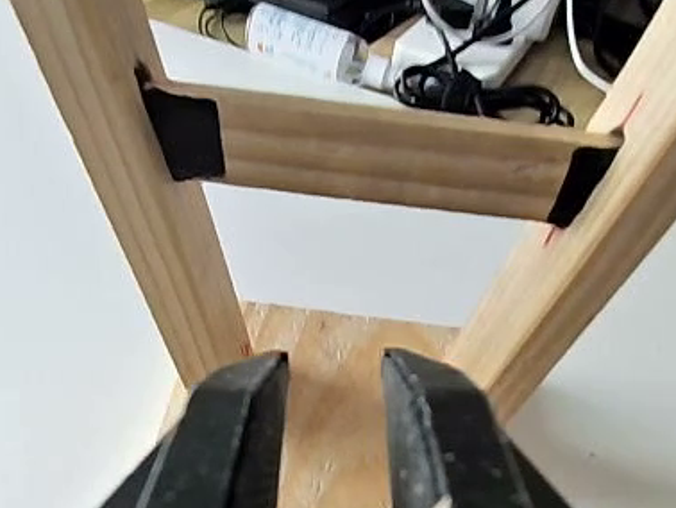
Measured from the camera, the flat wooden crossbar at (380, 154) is five inches away.
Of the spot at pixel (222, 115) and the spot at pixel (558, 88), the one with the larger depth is the spot at pixel (558, 88).
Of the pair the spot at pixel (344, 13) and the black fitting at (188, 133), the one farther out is the spot at pixel (344, 13).
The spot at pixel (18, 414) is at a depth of eight inches.
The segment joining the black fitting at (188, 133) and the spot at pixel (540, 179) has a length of three inches.
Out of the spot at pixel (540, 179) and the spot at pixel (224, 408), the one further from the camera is the spot at pixel (540, 179).
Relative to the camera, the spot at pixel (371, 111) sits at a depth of five inches.
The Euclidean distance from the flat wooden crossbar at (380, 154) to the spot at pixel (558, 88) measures seventeen inches.
